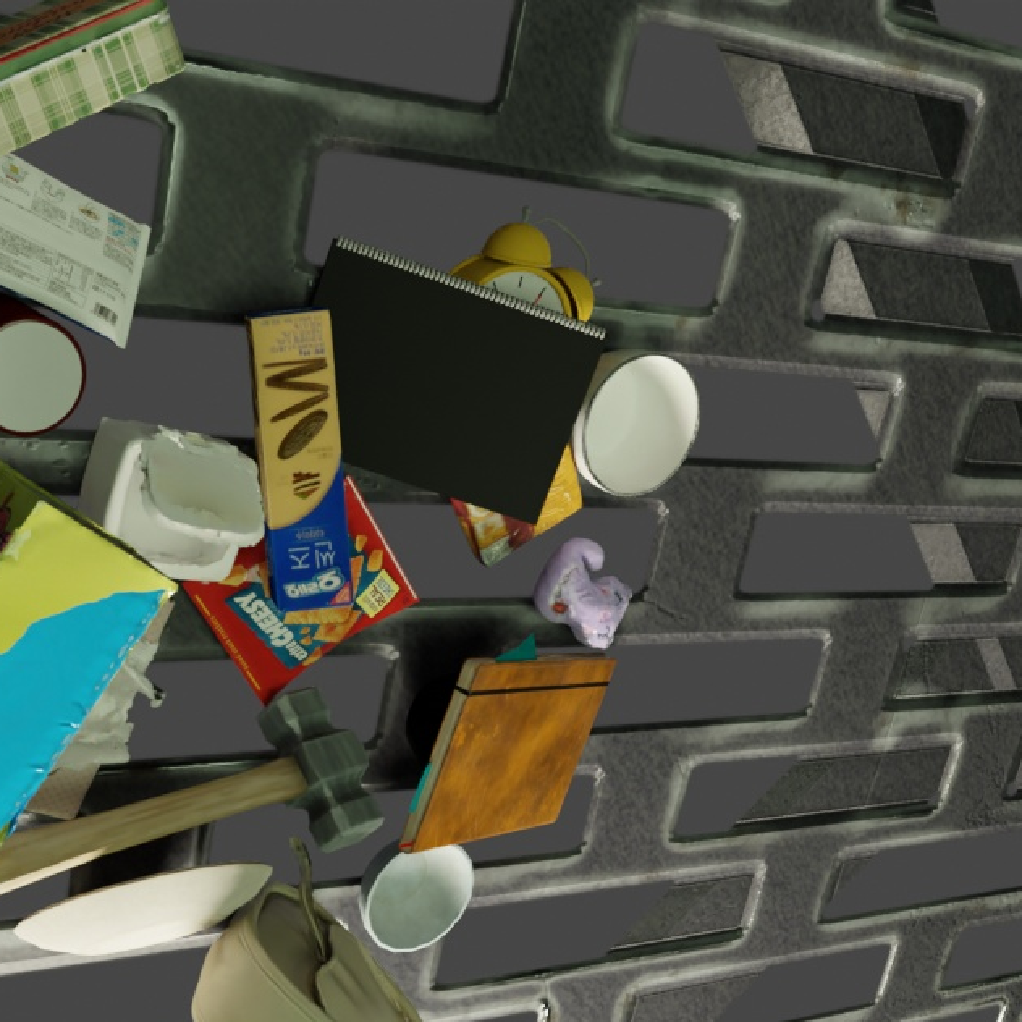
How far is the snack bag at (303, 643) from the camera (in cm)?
110.0
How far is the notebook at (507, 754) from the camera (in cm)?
120.9
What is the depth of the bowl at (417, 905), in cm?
125.5
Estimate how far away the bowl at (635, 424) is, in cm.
116.8
